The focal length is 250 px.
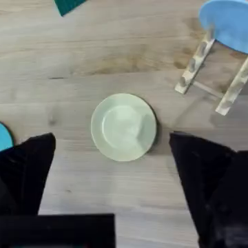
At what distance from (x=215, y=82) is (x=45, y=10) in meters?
0.34

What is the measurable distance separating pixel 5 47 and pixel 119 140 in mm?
300

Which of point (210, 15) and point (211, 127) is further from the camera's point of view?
point (211, 127)

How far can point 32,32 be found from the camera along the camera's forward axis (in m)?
0.48

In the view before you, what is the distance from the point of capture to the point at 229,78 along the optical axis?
0.39 metres

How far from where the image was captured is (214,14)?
12.51 inches

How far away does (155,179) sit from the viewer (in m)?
0.42

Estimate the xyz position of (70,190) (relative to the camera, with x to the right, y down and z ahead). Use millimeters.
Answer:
(-101, 124, 465)

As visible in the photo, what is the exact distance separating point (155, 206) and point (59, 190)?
18.0cm

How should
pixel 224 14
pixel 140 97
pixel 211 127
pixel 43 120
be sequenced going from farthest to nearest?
pixel 43 120 → pixel 140 97 → pixel 211 127 → pixel 224 14

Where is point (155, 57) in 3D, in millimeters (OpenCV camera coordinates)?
(52, -109, 414)

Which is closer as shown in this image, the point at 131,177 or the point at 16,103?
the point at 131,177

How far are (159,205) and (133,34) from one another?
0.944 feet

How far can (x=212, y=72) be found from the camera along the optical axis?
15.44 inches

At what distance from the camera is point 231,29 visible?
0.34m

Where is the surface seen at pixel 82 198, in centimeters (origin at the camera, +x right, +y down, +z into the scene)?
(-7.6, 13.5, 45.9)

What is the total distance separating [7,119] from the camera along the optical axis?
0.50 m

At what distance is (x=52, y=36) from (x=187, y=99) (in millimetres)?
273

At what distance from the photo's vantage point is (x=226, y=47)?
385 mm

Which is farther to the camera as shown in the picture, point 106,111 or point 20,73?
point 20,73

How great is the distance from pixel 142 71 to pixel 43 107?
0.20 metres

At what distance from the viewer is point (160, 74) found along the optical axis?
413mm

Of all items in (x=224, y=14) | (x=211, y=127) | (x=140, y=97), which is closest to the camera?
(x=224, y=14)
